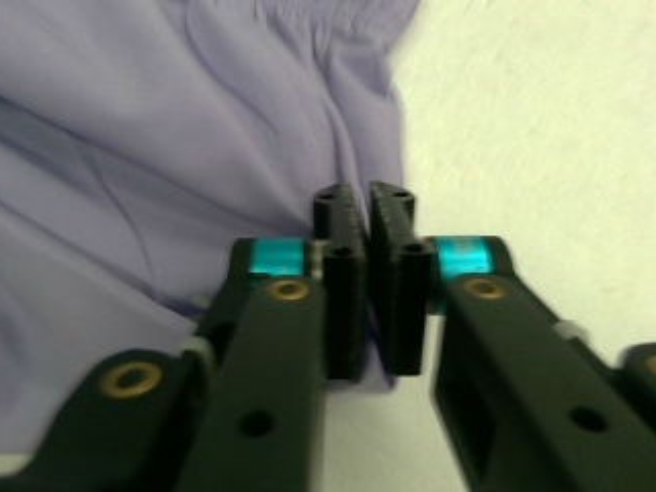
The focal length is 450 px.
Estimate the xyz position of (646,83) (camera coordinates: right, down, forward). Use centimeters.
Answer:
(11.6, -5.9, 16.2)

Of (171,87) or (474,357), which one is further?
(171,87)

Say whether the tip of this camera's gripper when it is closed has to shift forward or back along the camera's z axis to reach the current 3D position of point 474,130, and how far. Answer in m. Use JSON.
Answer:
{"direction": "forward", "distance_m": 0.036}

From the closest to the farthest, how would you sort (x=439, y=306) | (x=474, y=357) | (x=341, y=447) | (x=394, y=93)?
(x=474, y=357) < (x=439, y=306) < (x=341, y=447) < (x=394, y=93)

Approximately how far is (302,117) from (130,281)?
0.07 meters

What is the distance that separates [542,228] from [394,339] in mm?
75

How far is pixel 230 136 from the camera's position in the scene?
0.402ft

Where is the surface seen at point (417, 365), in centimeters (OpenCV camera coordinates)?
(1.8, 2.5, 9.3)

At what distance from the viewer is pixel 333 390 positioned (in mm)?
113

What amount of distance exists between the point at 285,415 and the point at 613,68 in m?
0.18

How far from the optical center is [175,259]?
0.11 meters

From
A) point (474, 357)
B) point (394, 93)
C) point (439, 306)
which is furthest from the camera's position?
point (394, 93)

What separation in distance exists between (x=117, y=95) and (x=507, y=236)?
0.12m

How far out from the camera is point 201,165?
0.12 meters

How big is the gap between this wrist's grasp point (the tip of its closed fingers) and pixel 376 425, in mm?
40

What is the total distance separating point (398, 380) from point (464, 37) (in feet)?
0.41

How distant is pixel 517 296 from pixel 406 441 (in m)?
0.06

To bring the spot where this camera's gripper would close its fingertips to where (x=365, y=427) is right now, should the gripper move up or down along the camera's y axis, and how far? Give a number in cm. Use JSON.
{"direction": "down", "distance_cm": 4.0}

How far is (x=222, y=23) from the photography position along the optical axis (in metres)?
0.14

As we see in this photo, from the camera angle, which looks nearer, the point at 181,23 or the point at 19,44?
the point at 19,44

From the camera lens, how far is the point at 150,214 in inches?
4.52

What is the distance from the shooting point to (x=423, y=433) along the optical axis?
114mm

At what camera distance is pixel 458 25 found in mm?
165

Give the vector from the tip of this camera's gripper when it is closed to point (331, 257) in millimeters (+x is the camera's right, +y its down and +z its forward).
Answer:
(-7, -4, -27)

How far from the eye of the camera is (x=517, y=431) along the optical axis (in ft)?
0.17

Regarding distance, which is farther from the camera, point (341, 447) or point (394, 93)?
point (394, 93)

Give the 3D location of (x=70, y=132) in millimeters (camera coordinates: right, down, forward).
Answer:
(-70, -31, 119)
